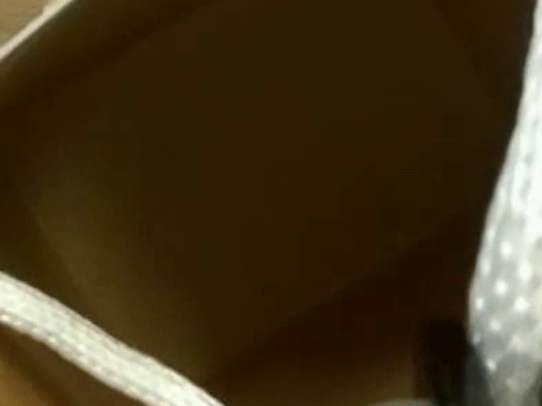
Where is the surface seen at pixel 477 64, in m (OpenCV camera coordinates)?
(0.109, -0.073, 0.535)

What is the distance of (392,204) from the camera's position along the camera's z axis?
0.542 meters

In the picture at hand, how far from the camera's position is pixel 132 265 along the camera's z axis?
52.4cm

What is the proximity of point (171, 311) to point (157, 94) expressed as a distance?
0.111m

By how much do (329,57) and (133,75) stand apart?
0.100 metres

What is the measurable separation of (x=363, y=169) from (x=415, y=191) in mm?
31

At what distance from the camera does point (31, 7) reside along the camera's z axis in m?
0.510

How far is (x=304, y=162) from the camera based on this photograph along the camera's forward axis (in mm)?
532

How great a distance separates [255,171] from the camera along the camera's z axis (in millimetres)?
529

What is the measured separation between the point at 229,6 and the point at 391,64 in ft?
0.294

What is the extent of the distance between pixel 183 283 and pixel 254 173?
6.8 centimetres

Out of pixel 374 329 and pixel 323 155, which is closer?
pixel 374 329

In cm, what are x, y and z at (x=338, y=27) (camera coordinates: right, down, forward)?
(3.5, -9.1, 52.8)

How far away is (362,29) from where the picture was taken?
1.739 feet

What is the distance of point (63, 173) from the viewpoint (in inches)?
20.17

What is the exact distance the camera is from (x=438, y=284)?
1.618ft

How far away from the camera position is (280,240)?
535mm

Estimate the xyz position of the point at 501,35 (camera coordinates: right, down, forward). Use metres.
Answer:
(0.112, -0.082, 0.495)

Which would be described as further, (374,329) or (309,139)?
(309,139)

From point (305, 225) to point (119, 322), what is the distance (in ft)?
0.356
